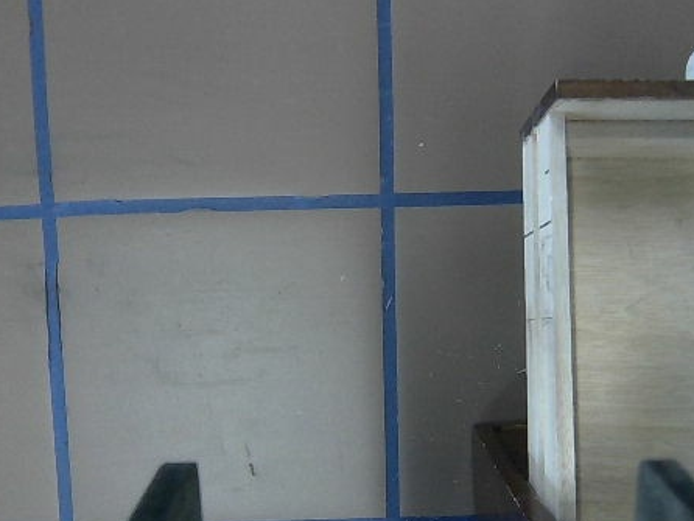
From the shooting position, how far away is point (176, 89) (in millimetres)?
516

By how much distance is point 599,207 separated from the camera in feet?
1.35

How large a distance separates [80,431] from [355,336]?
0.21 metres

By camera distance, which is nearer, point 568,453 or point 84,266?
point 568,453

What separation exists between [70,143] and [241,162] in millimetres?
120

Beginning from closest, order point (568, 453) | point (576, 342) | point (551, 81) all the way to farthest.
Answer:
1. point (568, 453)
2. point (576, 342)
3. point (551, 81)

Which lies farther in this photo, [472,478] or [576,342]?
[472,478]

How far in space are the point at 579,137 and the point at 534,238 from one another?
0.06 m

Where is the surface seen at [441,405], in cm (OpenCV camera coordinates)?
(6.8, 10.5, 52.1)

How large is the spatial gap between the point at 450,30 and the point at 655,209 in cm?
19.5

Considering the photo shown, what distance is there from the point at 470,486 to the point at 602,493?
0.478 ft

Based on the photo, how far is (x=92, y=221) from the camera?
0.52m

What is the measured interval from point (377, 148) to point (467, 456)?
0.759ft

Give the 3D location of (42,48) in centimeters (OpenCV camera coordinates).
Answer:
(-21.1, -14.6, 51.6)

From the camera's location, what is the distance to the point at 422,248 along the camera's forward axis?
51.7 centimetres

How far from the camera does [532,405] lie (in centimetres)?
40.3

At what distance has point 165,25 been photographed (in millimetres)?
514

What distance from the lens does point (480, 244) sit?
517mm

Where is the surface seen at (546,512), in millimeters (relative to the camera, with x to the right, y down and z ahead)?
(98, 123, 349)

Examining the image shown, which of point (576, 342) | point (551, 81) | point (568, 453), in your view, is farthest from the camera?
point (551, 81)

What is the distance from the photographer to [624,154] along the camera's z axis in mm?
409

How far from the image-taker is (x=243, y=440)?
1.722 feet

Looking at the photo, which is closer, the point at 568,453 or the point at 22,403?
the point at 568,453
